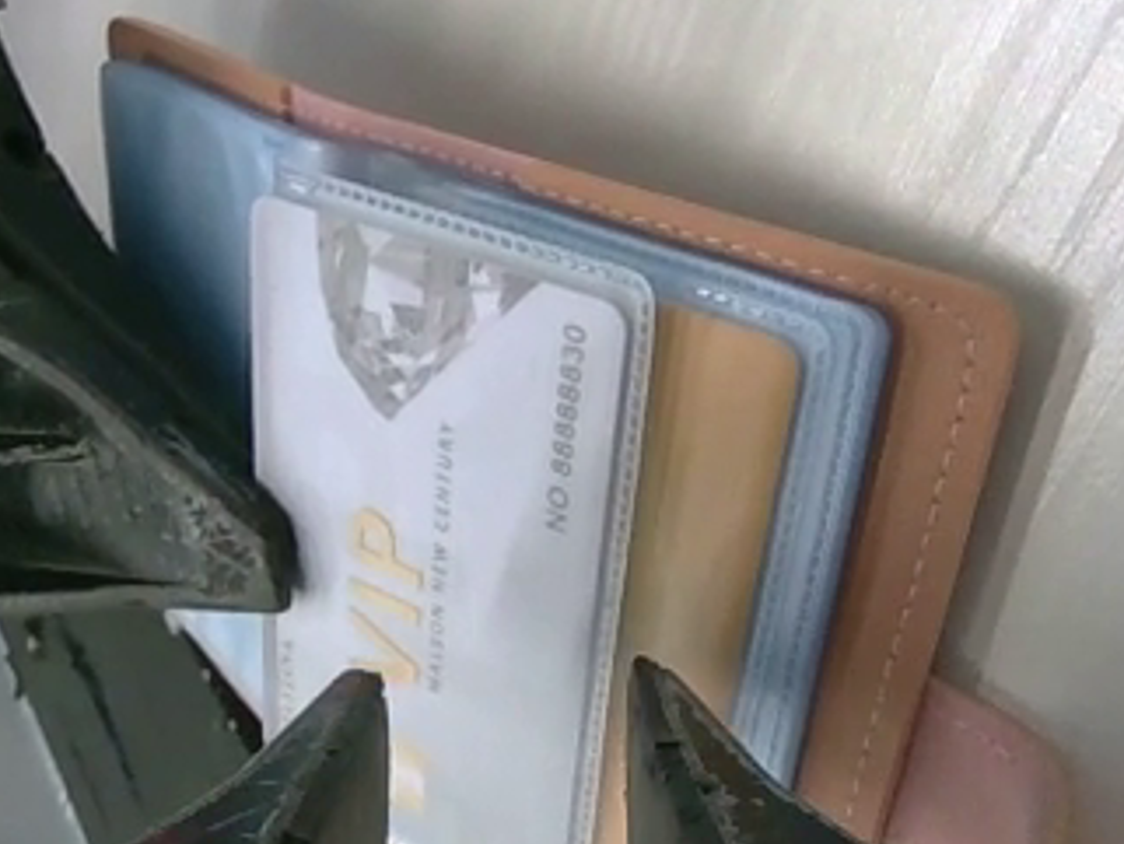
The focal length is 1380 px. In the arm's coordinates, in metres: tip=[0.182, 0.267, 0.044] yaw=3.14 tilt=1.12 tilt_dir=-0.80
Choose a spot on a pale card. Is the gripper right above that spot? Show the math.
Pale card: pixel (439, 537)
Where the gripper would land: (737, 650)
Gap right in the image ≈ -0.023 m
Gap up in the image ≈ 0.013 m
Image right, in the arm's axes = (cos(yaw), sin(yaw)) = (cos(3.14), sin(3.14)) = (-1.000, 0.002)
Image up, in the arm's axes = (-sin(yaw), cos(yaw)) = (-0.002, -1.000)
Move = gap right * image right + gap up * image up = -0.023 * (-1.000, 0.002) + 0.013 * (-0.002, -1.000) = (0.023, -0.013) m
New position = tip + move = (0.182, 0.267) + (0.023, -0.013) = (0.205, 0.254) m
Length of the move = sqrt(0.023^2 + (-0.013)^2) = 0.026 m
Lined up (within 0.02 m)? 0.026 >= 0.02, so no
